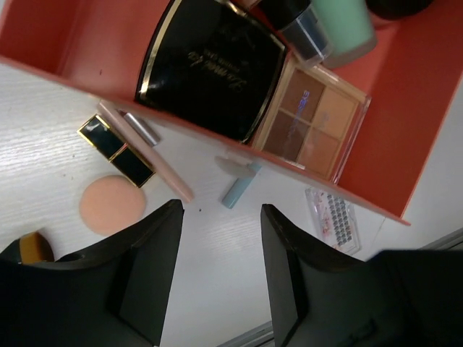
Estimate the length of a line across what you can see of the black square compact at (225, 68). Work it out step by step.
Actual span ≈ 6.6 cm
Edges: (151, 40), (275, 87)
Span in pixels = √((275 - 151)² + (87 - 40)²) = 133 px
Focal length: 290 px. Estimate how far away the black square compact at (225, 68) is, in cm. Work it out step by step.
Depth = focal length × actual span / span in pixels = 290 × 6.6 / 133 = 14.4 cm
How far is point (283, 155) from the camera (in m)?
0.18
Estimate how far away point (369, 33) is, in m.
0.15
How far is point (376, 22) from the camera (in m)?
0.18
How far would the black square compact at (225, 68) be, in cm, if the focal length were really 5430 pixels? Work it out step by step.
Depth = focal length × actual span / span in pixels = 5430 × 6.6 / 133 = 269.5 cm
